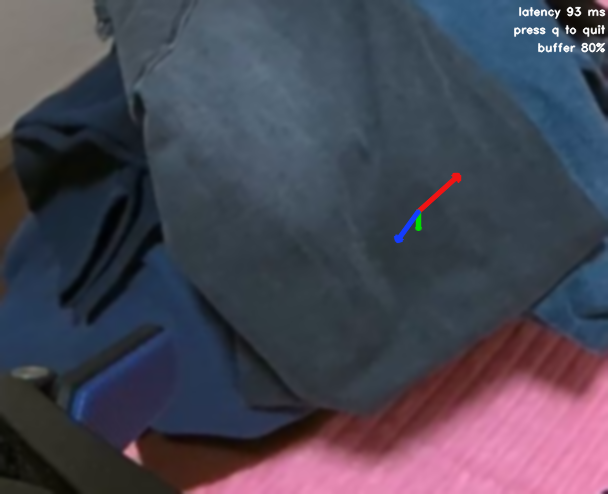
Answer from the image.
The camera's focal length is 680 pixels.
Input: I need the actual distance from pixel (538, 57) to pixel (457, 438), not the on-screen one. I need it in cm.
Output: About 22.1 centimeters apart.
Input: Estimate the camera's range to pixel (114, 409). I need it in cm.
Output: Close to 10.8 centimeters.
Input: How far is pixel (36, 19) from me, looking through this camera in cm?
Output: It's about 144.2 centimeters away.
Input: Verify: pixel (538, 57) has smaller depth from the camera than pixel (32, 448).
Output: No
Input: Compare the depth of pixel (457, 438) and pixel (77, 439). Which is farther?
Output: Pixel (457, 438) is the farther one.
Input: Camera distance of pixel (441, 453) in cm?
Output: Estimated at 38.4 centimeters.
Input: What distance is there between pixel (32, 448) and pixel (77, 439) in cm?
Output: Around 0.6 centimeters, point to point.
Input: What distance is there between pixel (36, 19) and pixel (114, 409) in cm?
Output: Looks like 155.5 centimeters.
